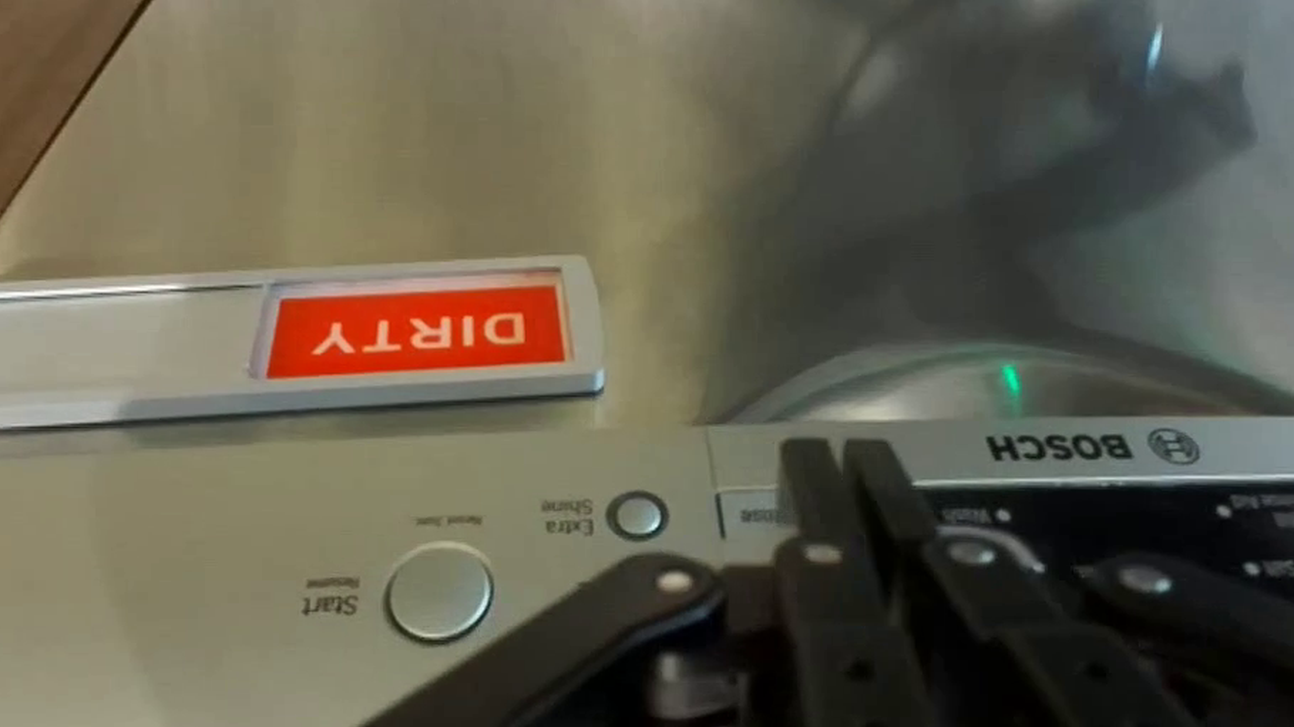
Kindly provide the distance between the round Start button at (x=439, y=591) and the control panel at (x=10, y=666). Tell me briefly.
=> It comes to 8.0 cm.
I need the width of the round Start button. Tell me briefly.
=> About 2.1 cm across.
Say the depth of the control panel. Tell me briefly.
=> Close to 19.7 cm.
